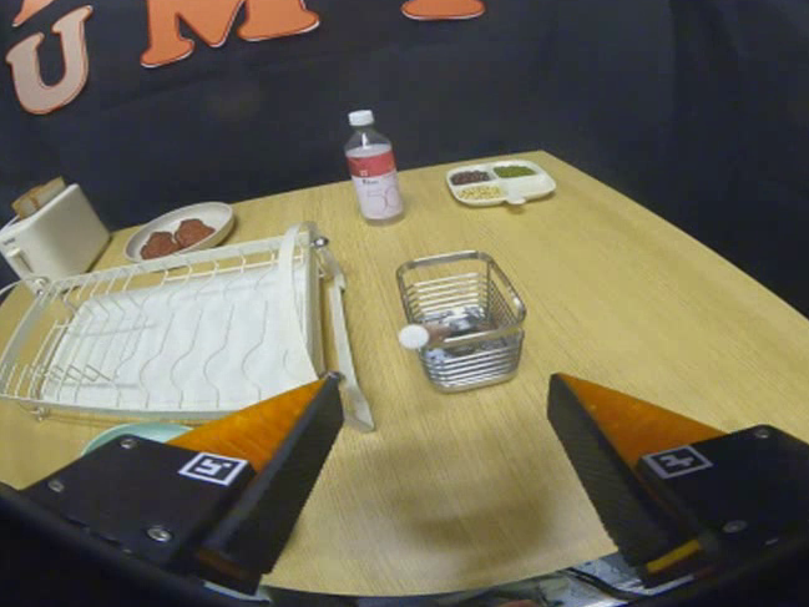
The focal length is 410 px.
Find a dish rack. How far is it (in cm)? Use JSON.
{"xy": [172, 338], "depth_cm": 36.9}
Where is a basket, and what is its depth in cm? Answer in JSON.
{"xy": [460, 297], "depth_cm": 34.8}
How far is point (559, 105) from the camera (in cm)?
74.4
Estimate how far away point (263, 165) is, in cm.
72.7
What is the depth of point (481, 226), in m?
0.532
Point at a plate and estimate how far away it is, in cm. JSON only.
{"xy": [532, 185], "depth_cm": 59.3}
